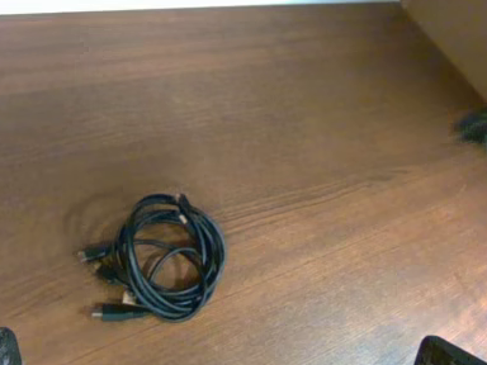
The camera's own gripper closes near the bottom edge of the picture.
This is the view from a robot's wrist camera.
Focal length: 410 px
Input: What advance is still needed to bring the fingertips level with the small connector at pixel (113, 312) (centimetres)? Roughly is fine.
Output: 26
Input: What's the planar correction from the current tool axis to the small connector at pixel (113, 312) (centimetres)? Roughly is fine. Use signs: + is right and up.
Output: [-11, -20]
